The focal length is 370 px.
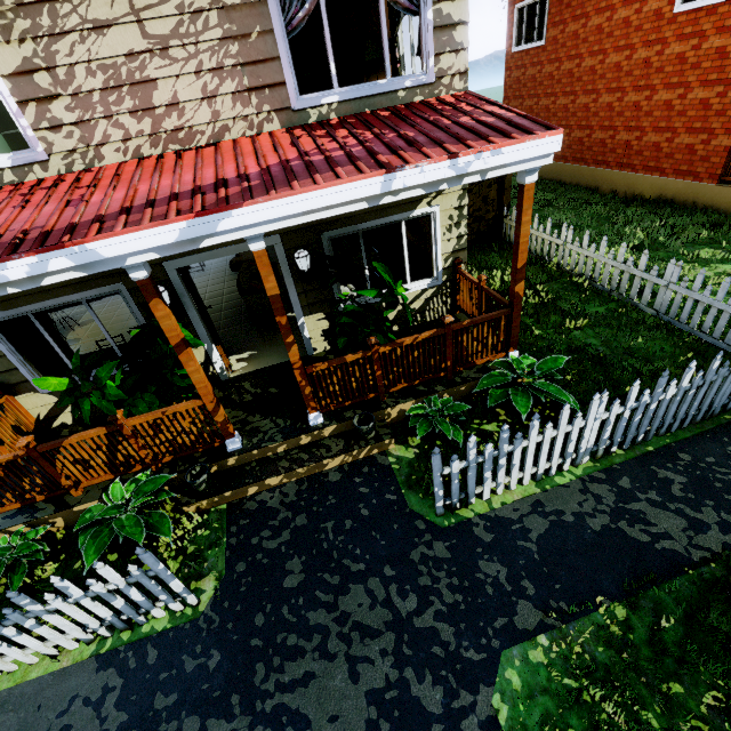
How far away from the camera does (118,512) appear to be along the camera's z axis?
14.6 ft

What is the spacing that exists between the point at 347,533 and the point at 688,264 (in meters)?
9.18

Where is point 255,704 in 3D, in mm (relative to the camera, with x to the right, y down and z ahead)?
(-997, 3062, 3305)

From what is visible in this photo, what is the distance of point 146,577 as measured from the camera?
11.8 feet

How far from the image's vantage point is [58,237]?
3352 mm

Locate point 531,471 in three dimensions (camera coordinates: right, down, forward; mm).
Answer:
(2037, 1295, 4480)

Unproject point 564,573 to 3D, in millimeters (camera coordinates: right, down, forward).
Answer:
(2040, 2133, 3740)

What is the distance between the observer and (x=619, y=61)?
11.0 metres

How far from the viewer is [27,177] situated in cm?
444

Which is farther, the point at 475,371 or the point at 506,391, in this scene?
the point at 475,371

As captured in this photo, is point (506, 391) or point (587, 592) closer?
point (587, 592)

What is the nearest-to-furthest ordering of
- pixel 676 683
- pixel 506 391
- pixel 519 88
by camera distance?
pixel 676 683 < pixel 506 391 < pixel 519 88

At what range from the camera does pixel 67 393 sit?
4.34 meters

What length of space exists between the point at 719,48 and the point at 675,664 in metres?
12.9

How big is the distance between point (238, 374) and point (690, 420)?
23.0 ft

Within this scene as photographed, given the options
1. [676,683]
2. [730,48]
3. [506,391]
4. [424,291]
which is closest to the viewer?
[676,683]

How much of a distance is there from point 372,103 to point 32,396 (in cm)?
689

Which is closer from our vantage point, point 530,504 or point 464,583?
point 464,583

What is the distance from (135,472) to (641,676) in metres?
6.04

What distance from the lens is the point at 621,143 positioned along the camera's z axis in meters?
11.6

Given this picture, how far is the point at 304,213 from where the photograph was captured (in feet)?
12.0

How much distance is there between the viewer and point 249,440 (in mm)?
5312

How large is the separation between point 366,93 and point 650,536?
632 centimetres
